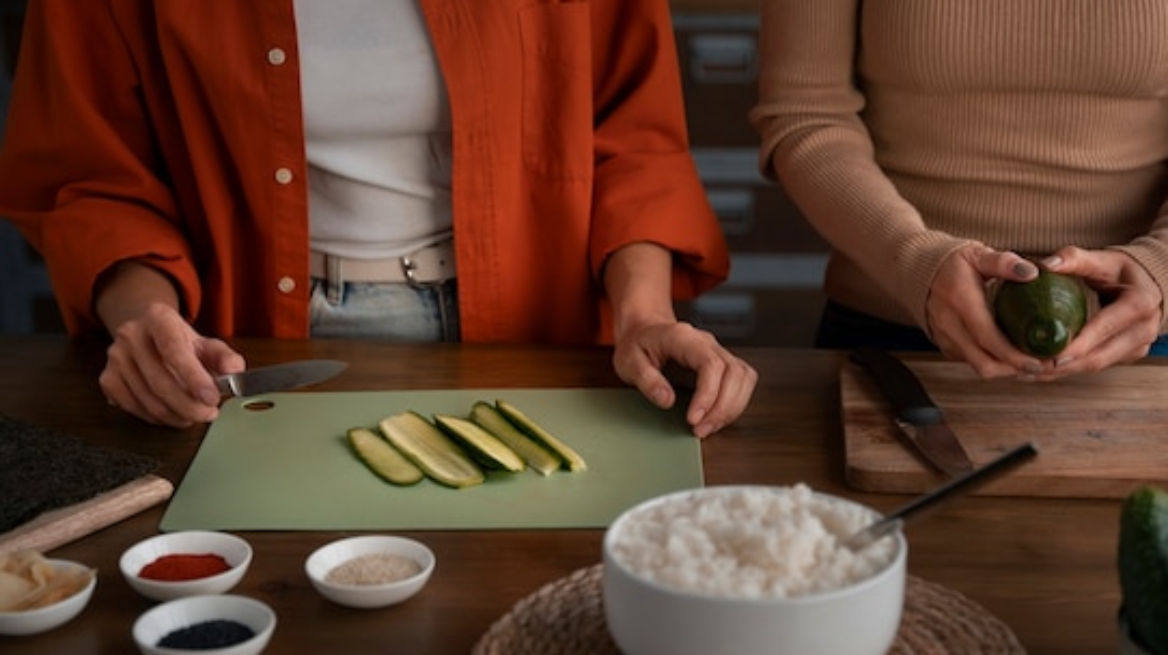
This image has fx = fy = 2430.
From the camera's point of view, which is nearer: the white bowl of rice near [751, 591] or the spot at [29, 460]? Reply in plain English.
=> The white bowl of rice near [751, 591] sits closer.
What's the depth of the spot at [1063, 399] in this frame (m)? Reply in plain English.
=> 2.08 m, roughly.
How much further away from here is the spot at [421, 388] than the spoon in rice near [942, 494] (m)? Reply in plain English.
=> It's 0.57 m farther away.
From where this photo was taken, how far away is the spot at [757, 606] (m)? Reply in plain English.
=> I'd estimate 1.50 m.
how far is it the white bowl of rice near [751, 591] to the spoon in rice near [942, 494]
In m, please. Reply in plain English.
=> About 0.15 m.
